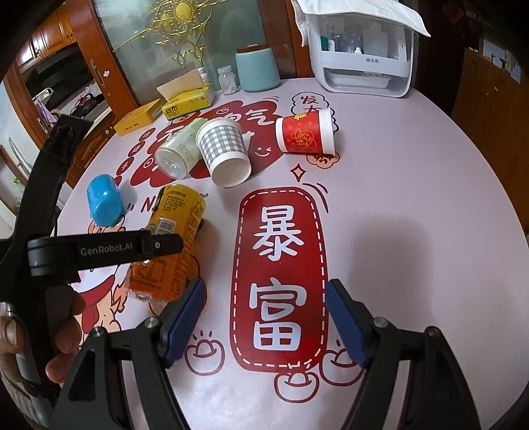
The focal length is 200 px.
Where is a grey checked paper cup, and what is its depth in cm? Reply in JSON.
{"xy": [219, 139], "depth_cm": 23.7}
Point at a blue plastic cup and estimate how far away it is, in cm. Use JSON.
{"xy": [105, 200], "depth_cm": 24.9}
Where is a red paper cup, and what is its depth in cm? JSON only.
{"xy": [302, 133], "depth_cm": 23.9}
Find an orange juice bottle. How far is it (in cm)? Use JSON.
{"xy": [157, 279], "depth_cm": 15.7}
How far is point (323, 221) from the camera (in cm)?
21.8
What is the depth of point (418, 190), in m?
0.217
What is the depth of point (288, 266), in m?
0.198
